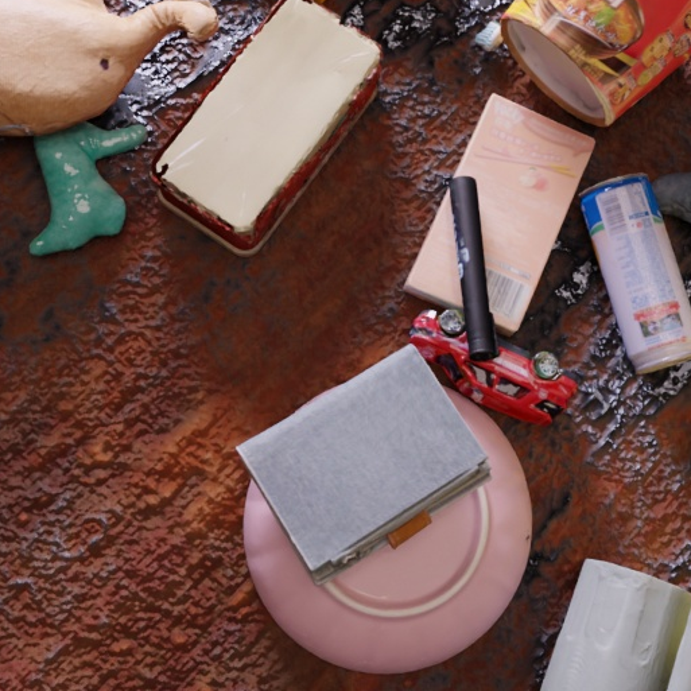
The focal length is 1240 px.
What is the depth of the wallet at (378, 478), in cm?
77.5
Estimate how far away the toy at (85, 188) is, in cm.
83.5
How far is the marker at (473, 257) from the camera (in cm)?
82.8
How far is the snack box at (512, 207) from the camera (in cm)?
88.0
